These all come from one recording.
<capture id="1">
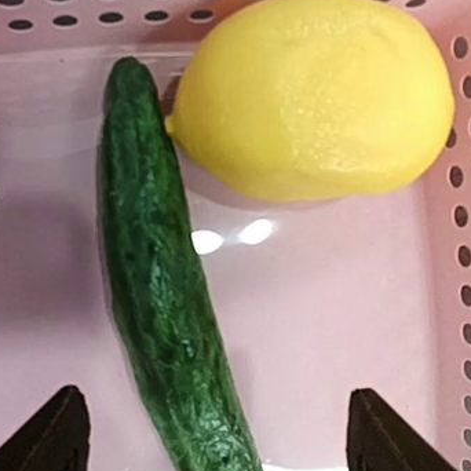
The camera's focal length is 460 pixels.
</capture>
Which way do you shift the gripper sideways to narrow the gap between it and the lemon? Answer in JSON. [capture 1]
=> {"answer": "right"}
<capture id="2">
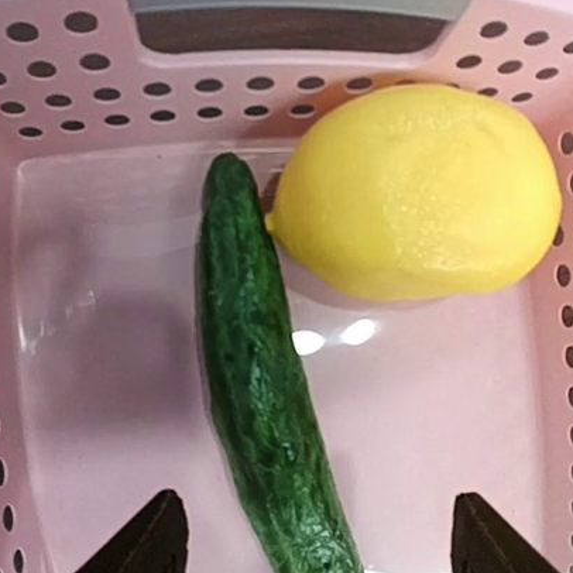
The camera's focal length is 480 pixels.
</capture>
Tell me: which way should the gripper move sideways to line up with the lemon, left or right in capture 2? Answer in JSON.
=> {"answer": "right"}
